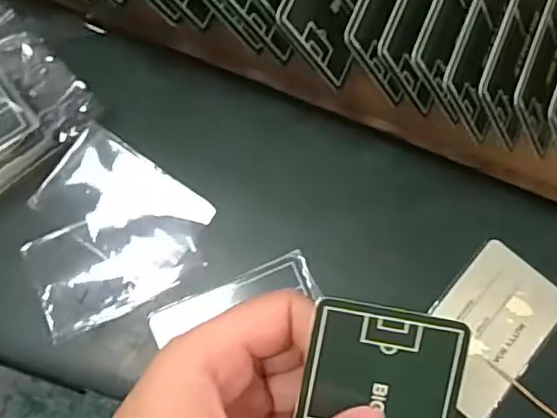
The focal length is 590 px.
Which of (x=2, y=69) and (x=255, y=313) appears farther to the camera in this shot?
(x=2, y=69)

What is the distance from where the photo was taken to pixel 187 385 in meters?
0.193

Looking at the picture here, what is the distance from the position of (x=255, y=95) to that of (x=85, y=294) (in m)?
0.147

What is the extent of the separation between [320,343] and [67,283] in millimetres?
182

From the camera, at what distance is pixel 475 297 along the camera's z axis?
308 millimetres

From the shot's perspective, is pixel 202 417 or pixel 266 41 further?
pixel 266 41

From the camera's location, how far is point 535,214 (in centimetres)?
31.6

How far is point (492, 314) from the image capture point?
306 mm

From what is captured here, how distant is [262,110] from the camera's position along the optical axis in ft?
1.146

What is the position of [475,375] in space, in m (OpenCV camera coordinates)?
(0.103, 0.087, 0.299)

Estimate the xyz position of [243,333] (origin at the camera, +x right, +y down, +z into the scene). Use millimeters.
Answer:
(-12, 43, 203)

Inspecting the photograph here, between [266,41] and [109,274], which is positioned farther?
[109,274]

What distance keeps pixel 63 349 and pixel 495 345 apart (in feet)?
0.750

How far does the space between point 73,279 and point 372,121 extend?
184 millimetres

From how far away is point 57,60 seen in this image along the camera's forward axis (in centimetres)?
35.4

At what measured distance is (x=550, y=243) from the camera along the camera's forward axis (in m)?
0.313

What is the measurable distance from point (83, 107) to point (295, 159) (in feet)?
0.407

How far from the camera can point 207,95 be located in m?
0.355

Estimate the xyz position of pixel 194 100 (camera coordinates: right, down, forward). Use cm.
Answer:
(-4.9, -6.4, 35.4)

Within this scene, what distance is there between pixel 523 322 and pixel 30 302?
265 millimetres

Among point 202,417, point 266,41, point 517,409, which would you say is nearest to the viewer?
point 202,417

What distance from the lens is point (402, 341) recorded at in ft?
0.644

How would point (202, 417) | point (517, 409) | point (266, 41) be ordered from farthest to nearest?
point (517, 409) > point (266, 41) > point (202, 417)
